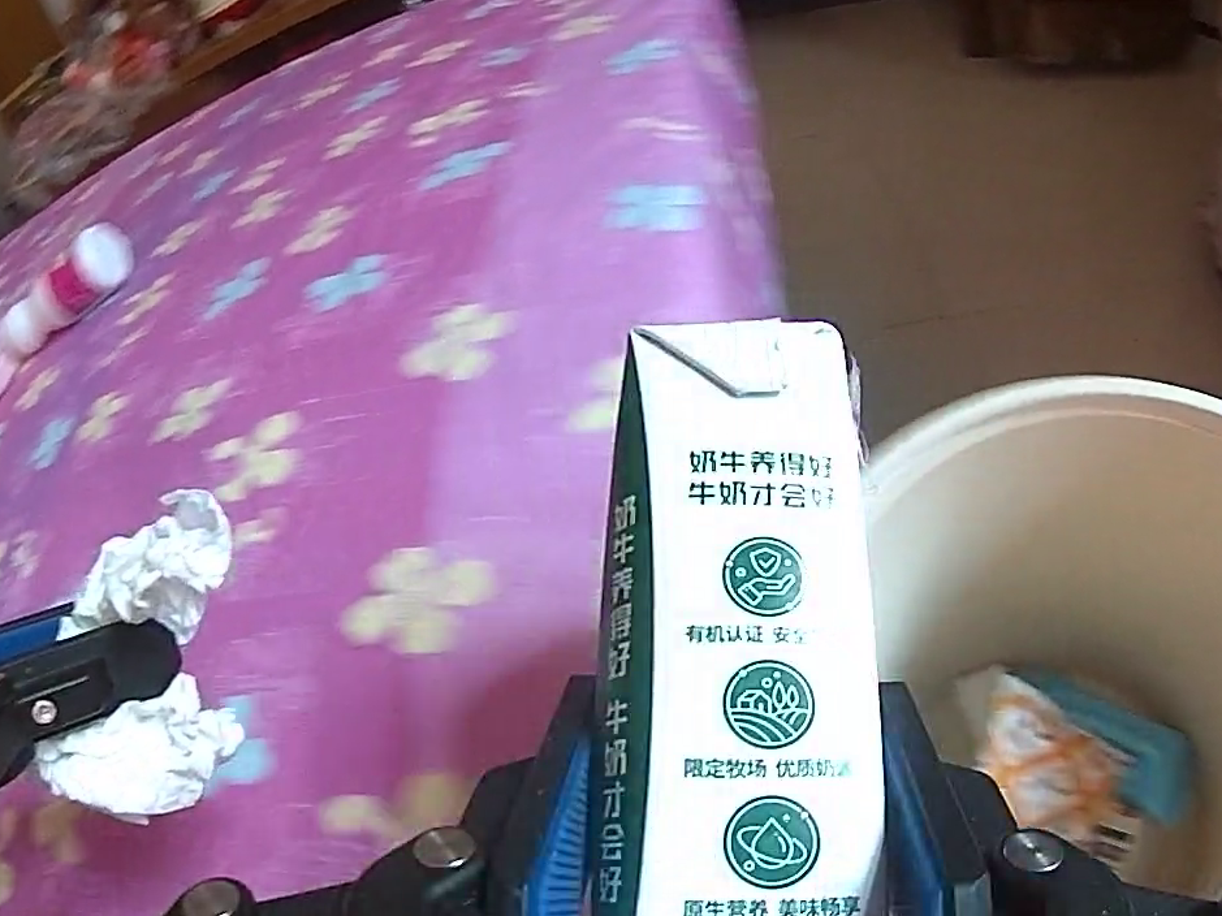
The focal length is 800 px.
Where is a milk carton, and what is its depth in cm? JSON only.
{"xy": [739, 886], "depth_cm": 8.4}
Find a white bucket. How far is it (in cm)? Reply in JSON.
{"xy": [1130, 534], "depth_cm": 35.5}
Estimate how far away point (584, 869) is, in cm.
9.3
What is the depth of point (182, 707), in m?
0.14
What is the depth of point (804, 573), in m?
0.10
